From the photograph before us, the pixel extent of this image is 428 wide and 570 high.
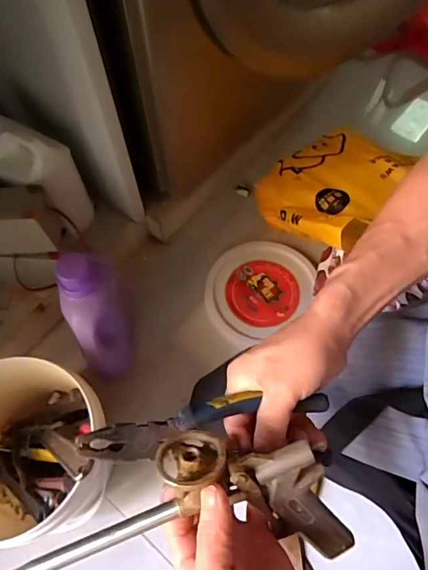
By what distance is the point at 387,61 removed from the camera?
1.181m

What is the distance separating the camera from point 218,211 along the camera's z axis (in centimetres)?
95.2

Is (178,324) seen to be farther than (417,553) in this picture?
Yes

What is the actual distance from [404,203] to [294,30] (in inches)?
15.75

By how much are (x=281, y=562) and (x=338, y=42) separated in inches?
28.43

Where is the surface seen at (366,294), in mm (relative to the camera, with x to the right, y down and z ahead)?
(131, 9, 371)

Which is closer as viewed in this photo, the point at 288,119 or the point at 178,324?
the point at 178,324

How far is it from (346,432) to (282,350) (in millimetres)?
184

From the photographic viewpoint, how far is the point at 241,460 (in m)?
0.304

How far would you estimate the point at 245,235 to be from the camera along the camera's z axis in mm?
952

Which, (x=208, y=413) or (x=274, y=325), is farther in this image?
(x=274, y=325)

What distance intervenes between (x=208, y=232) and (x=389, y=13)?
49.7cm

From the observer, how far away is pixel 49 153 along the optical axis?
0.655 m

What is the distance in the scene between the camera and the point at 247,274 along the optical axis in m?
0.856

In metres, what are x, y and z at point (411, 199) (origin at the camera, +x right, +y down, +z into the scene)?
(0.179, -0.077, 0.392)

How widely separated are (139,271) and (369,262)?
1.903 ft

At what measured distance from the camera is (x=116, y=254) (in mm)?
887

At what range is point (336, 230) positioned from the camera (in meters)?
0.654

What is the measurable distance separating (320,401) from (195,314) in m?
0.474

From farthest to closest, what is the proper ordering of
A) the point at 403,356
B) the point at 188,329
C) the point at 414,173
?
1. the point at 188,329
2. the point at 403,356
3. the point at 414,173

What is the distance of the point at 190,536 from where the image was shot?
309 mm

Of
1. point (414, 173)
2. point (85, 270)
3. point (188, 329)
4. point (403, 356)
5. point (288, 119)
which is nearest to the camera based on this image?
point (414, 173)

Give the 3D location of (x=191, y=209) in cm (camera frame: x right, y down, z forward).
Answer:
(-4.8, -16.2, 92.2)
